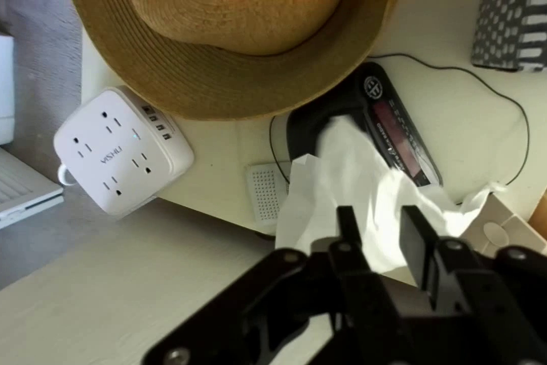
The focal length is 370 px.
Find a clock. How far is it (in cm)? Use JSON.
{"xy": [335, 111], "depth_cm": 29.1}
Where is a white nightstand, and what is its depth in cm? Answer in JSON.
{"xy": [467, 116], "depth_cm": 31.7}
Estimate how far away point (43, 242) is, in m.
1.354
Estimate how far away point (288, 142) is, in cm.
32.1
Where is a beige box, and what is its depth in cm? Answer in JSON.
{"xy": [508, 228], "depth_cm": 29.8}
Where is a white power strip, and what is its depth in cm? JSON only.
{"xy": [120, 147], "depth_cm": 34.9}
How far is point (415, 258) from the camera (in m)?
0.146
